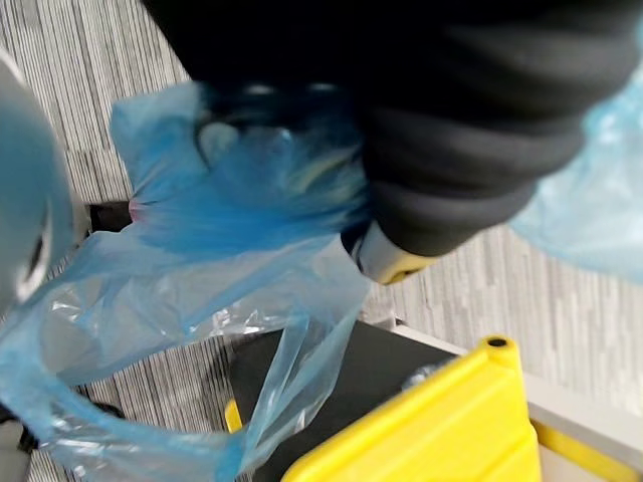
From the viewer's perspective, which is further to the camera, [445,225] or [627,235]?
[627,235]

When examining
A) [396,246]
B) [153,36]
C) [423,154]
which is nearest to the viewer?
[423,154]

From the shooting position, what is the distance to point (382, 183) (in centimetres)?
6.4

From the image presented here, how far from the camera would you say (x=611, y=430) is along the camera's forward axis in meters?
0.33

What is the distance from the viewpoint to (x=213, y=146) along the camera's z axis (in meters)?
0.10

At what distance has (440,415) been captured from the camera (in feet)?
0.90

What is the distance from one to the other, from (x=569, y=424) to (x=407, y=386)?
205mm

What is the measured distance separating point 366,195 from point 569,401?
1.511 feet

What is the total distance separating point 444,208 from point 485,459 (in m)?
0.34

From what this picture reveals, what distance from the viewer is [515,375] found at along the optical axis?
31.7 centimetres

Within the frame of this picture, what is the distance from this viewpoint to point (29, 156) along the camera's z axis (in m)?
0.12

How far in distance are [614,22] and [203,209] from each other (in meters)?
0.12

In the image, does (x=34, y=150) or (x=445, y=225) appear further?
(x=34, y=150)

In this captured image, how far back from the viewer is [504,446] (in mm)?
305

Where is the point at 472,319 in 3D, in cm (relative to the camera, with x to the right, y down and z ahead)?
(43.9, 21.8, 94.0)

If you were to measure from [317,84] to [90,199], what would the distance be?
0.63m

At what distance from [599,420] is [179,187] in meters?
0.49

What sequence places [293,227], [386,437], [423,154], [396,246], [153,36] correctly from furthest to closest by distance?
[153,36] > [386,437] > [293,227] > [396,246] > [423,154]

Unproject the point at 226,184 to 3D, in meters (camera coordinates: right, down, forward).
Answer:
(-0.037, -0.023, 0.108)

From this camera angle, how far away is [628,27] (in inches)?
1.42

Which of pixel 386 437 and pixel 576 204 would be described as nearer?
pixel 576 204

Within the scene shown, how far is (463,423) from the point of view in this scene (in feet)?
0.91

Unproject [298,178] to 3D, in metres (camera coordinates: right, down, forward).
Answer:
(-0.010, -0.023, 0.096)
